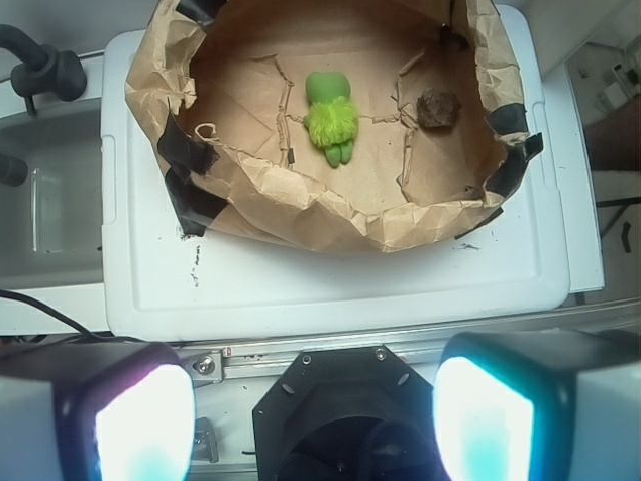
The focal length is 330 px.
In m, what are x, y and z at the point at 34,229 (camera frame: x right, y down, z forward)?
(-0.286, -0.012, 0.303)

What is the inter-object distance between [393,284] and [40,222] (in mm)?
347

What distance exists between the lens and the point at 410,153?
0.984 ft

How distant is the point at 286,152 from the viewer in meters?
0.30

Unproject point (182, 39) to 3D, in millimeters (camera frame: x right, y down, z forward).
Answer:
(-90, -131, 207)

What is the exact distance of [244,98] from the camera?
308 mm

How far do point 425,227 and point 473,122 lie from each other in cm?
15.2

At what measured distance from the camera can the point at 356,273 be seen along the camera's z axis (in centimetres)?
29.2

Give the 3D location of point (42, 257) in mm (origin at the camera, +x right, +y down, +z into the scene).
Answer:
(-274, 17, 300)

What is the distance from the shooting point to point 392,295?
291mm

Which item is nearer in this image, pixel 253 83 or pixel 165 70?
pixel 165 70

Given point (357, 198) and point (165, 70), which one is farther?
point (357, 198)

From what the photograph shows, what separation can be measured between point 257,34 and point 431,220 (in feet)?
0.80

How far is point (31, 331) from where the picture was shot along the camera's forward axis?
0.29m

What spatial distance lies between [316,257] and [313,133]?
10.7 centimetres

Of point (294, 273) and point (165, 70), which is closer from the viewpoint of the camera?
point (165, 70)

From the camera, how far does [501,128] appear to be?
19.6cm

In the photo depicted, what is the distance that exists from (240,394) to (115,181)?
0.749 ft

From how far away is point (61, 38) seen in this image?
11.86 inches

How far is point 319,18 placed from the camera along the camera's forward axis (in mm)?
302
